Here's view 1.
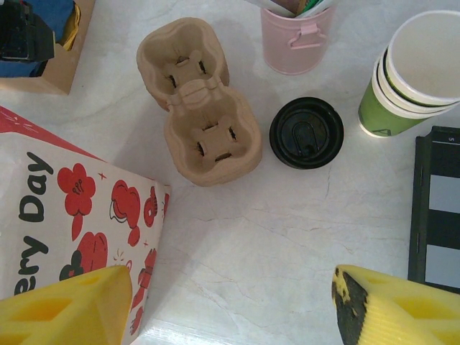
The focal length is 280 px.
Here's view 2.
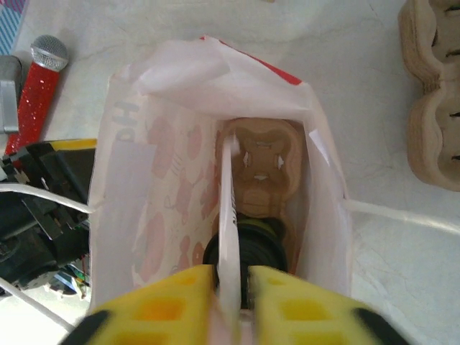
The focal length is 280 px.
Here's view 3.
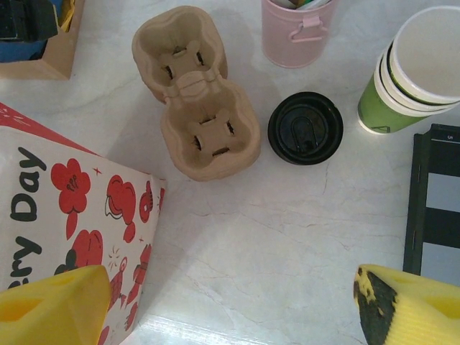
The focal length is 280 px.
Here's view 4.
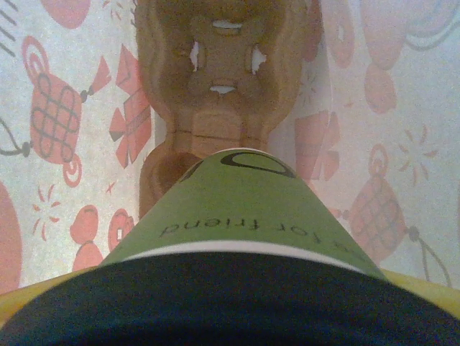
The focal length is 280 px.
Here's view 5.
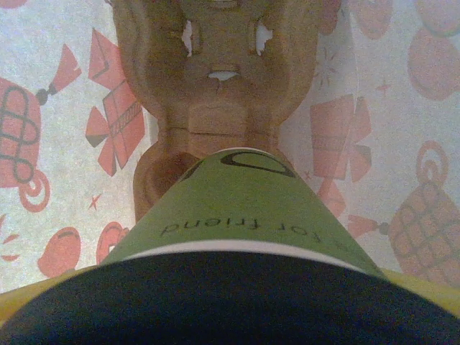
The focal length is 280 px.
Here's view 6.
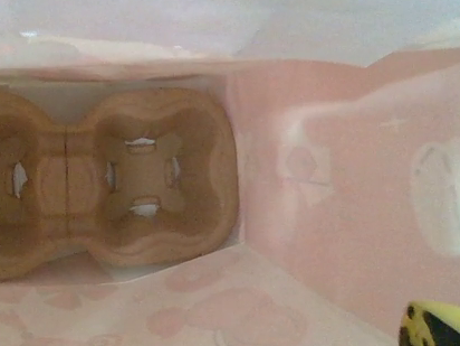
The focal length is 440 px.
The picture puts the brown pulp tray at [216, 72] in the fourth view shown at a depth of 21.8 cm.
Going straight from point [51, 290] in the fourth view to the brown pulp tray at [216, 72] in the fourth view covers 19.5 cm.
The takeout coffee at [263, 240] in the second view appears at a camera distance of 28.2 cm.
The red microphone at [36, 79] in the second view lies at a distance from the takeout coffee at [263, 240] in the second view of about 42.6 cm.
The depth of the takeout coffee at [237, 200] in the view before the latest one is 7.2 cm.
